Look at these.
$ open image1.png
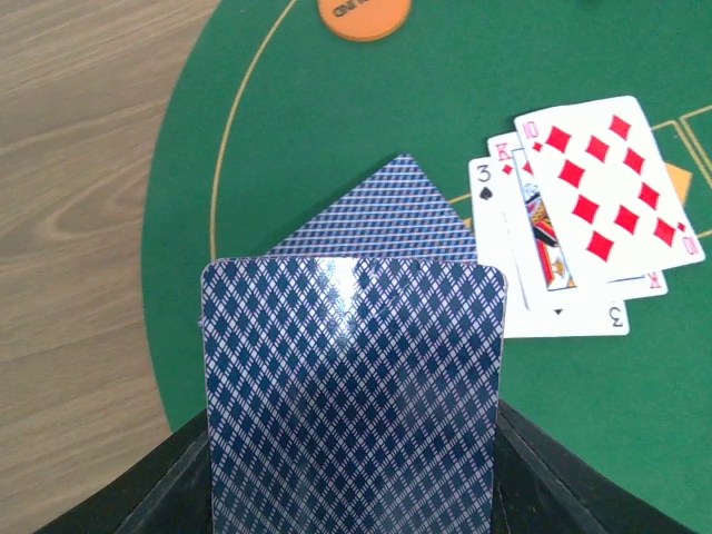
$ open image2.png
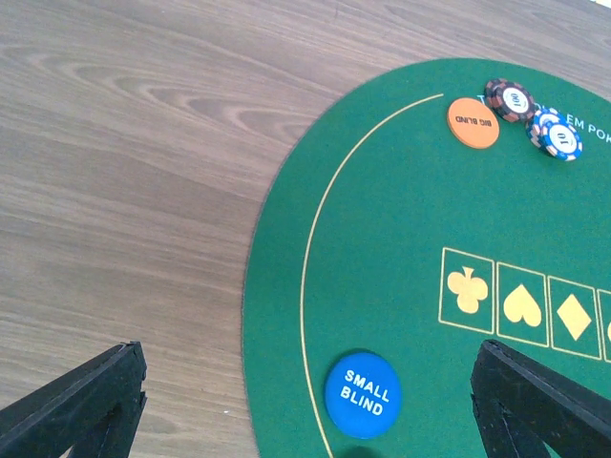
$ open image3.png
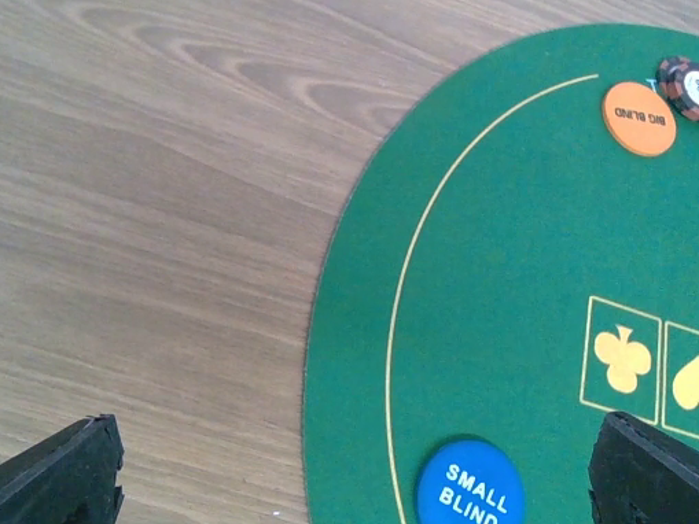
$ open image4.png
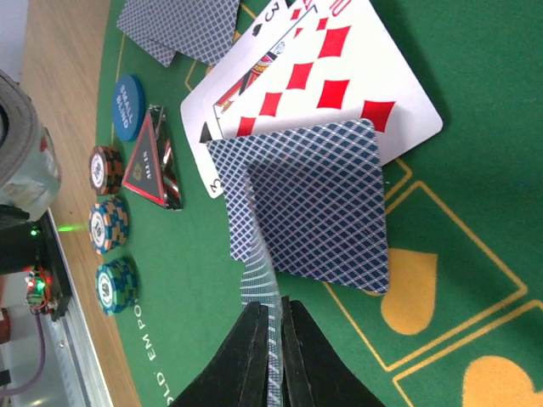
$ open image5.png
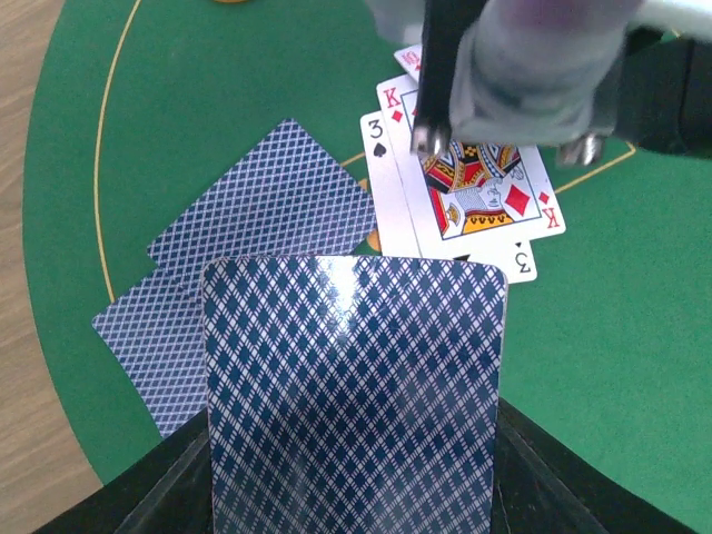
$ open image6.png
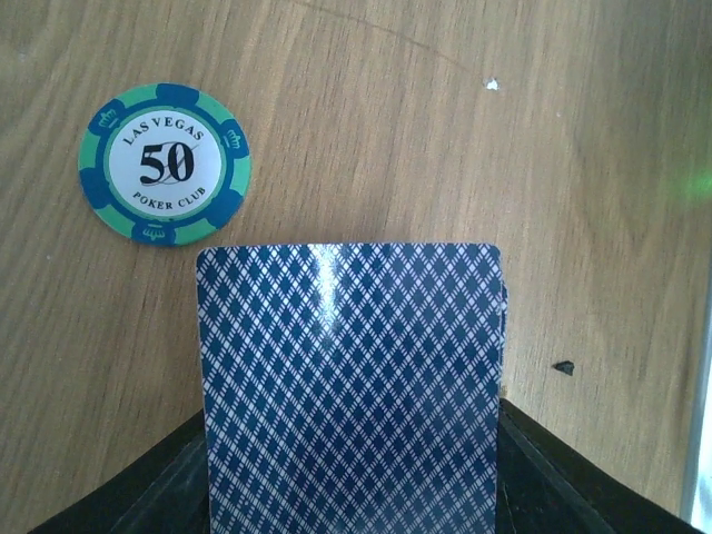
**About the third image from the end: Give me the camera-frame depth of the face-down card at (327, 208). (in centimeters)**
About 12.3 cm

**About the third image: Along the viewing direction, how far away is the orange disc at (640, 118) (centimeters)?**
About 31.8 cm

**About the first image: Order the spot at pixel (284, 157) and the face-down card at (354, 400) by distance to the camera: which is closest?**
The face-down card at (354, 400)

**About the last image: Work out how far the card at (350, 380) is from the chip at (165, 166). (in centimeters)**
About 7.1 cm

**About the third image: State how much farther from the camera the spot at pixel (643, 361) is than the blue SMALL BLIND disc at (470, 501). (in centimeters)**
About 4.4 cm

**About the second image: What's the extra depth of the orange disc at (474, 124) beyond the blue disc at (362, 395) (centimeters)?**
About 9.4 cm

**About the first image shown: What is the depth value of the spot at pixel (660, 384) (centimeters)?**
About 18.1 cm

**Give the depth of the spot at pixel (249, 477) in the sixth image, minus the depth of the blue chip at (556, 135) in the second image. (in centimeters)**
-24.9 cm

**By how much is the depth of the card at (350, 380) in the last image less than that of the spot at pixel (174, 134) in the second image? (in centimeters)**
18.7 cm

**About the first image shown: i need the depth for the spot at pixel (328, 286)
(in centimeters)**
About 7.6 cm

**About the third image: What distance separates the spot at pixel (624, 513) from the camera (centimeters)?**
About 8.4 cm

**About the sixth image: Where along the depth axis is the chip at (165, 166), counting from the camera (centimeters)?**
About 10.6 cm

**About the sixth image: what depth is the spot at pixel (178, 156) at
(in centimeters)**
About 10.6 cm

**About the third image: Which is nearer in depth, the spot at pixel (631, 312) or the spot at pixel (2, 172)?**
The spot at pixel (2, 172)

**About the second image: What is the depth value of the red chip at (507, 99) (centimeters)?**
About 32.9 cm

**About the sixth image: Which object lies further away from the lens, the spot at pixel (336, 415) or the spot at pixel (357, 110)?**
The spot at pixel (357, 110)

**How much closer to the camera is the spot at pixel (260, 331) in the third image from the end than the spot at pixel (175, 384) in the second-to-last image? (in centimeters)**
10.3 cm

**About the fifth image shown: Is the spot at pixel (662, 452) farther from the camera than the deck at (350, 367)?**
Yes

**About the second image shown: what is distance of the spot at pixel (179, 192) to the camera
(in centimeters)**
About 24.7 cm

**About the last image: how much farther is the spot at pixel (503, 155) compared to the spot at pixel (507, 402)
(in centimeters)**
About 3.2 cm

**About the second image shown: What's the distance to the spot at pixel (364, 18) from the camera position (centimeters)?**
About 33.9 cm

